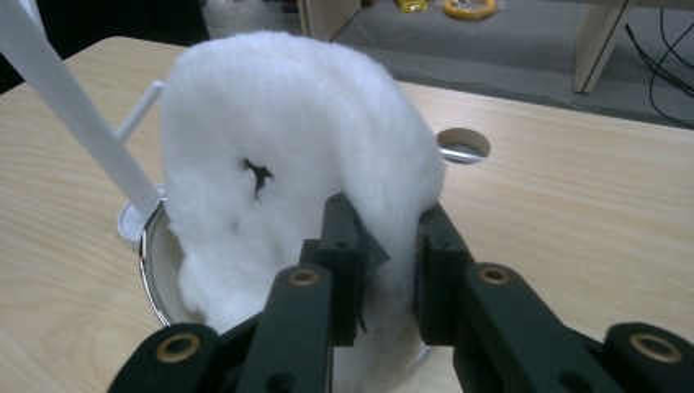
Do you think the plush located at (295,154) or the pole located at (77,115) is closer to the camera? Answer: The plush
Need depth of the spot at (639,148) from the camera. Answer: 295 millimeters
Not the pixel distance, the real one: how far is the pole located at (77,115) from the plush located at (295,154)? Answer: 176 millimeters
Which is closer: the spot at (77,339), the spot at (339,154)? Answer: The spot at (339,154)
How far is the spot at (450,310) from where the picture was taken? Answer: 79 millimeters
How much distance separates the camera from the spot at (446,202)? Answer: 277 millimeters
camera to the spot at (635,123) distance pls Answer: 313 millimeters
